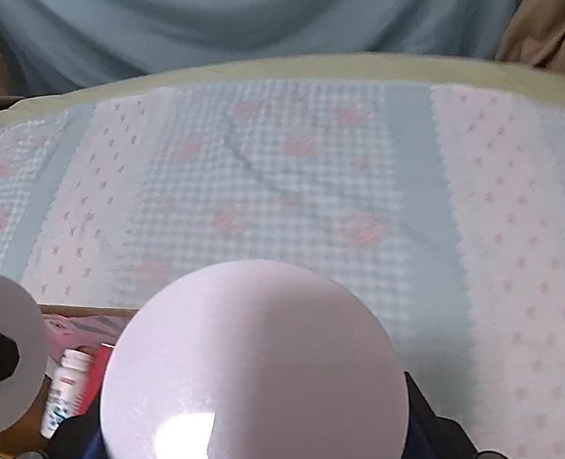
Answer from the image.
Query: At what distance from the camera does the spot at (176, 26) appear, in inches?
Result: Approximately 33.4 inches.
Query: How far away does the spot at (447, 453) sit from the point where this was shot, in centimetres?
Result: Somewhere near 7.4 centimetres.
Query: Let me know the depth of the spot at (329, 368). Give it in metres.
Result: Somewhere near 0.084 metres.
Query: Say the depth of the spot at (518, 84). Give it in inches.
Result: The depth is 22.2 inches.
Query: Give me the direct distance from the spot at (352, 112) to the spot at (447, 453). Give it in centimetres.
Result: Just about 54.5 centimetres.
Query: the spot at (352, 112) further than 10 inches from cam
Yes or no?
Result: Yes.
